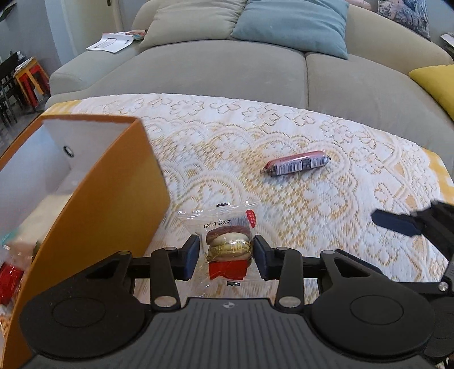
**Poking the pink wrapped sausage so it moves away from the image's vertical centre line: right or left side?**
Left.

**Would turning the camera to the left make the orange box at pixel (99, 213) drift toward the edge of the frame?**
No.

